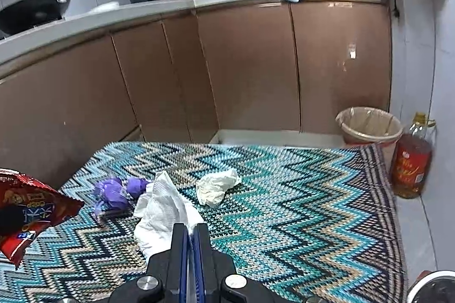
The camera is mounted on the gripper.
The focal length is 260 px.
Prompt: From the camera, how far is the white tissue seen at <212, 186>?
A: 0.377 m
B: 0.205 m
Response: A

Prompt: What is the longest dimension of the white tissue seen at <212, 186>?
A: 0.037 m
B: 0.068 m
Response: B

Prompt: Can I get the width of the white tissue seen at <212, 186>?
A: 0.039 m
B: 0.021 m
Response: A

Prompt: Which has more distance from the camera: the small bin seen at <363, 125> or the zigzag rug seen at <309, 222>?
A: the small bin
B: the zigzag rug
Response: A

